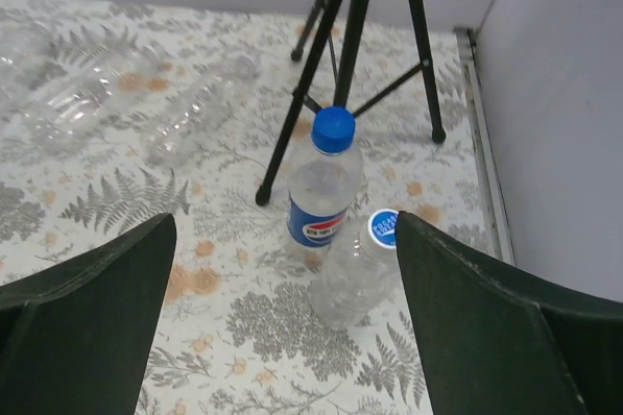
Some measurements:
Side of the labelled Pepsi bottle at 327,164 the gripper is on (as seen in the image): left
The plain blue cap at 334,127 is, relative to the gripper in this image, on the right.
